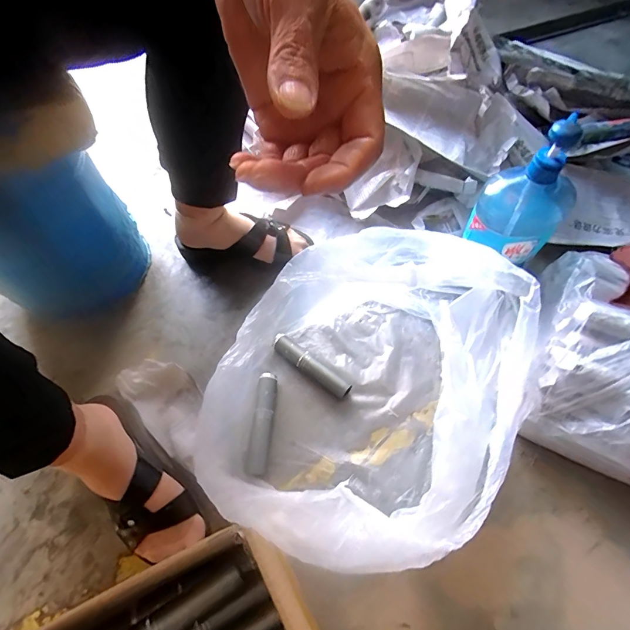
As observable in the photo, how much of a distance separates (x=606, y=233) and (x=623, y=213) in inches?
2.09

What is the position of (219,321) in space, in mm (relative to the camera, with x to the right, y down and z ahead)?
(-154, 10, 618)

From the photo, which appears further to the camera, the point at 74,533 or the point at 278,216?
the point at 278,216

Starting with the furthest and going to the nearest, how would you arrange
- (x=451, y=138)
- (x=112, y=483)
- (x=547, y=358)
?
1. (x=451, y=138)
2. (x=547, y=358)
3. (x=112, y=483)

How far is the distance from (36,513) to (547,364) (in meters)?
0.665

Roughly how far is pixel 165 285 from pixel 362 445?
41.3 centimetres

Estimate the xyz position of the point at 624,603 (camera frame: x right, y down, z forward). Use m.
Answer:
(0.331, 0.309, 0.410)

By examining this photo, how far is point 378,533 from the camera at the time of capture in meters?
0.313

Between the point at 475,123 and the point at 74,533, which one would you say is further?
the point at 475,123

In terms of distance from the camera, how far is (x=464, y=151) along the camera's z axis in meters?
0.622

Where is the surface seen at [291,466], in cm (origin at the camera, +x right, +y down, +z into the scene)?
(-3.1, 19.6, 49.8)

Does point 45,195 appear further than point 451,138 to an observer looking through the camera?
No

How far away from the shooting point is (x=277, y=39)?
159 mm

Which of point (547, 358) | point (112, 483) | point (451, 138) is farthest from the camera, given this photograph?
point (451, 138)

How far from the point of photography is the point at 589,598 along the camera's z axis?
16.34 inches

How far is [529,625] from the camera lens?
1.338ft

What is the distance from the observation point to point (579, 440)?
1.437 ft

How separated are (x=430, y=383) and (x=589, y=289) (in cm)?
22.7

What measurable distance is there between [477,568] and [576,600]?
10.2 centimetres

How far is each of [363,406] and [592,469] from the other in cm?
28.8

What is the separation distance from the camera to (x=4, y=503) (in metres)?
0.485

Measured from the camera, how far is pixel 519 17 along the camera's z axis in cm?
91.7

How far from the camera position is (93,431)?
1.383 ft
